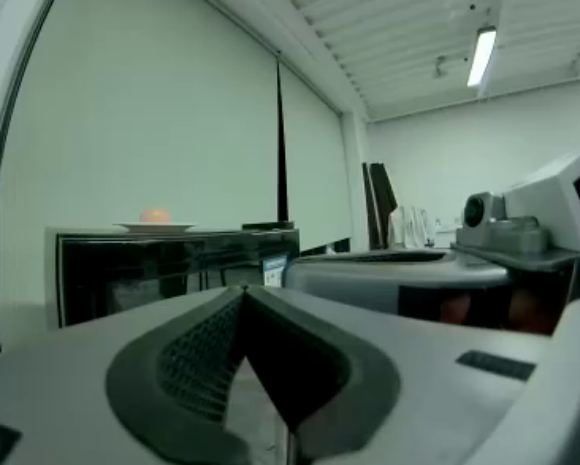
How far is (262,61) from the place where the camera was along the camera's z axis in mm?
1675

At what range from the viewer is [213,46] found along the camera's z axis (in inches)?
46.60

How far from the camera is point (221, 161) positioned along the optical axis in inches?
51.96

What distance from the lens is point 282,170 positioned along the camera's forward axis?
195.9 cm

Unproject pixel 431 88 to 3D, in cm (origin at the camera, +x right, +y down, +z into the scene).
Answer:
(240.9, -215.8, 324.2)

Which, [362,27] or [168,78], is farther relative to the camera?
[362,27]

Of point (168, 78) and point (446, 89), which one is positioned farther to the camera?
point (446, 89)

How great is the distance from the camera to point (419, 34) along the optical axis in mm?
2027

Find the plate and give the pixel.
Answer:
(156,227)

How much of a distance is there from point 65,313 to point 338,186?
10.322ft

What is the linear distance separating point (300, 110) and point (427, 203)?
2.767 m

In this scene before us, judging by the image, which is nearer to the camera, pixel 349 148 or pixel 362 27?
pixel 362 27

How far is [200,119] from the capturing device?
3.787 feet

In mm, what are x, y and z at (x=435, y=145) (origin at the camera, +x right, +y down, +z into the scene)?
(2479, -1319, 3648)

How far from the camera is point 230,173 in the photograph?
55.21 inches

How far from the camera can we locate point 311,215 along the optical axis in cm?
241.8

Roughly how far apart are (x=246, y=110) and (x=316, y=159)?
118.5 centimetres

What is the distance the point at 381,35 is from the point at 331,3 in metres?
0.788
